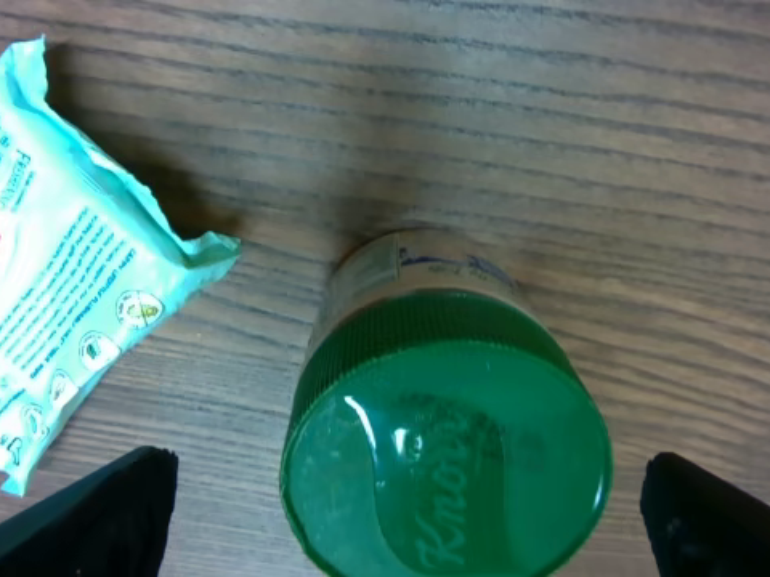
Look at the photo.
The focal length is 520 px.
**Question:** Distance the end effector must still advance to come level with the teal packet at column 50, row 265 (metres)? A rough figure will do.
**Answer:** 0.06 m

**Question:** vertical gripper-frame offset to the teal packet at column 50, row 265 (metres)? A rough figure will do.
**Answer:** up by 0.02 m

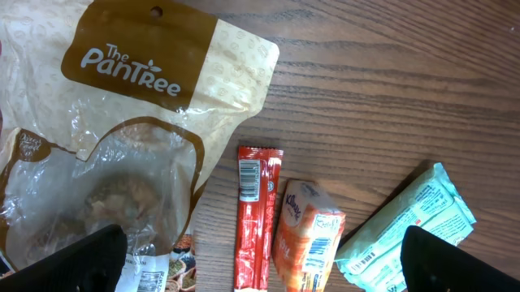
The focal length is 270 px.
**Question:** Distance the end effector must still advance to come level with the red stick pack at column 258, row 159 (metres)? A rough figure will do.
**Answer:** 0.10 m

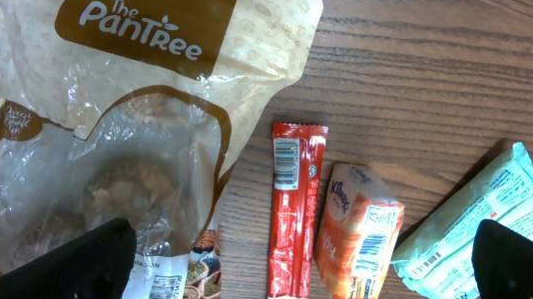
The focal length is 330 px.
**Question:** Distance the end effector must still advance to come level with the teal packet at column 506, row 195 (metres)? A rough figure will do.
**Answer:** 0.11 m

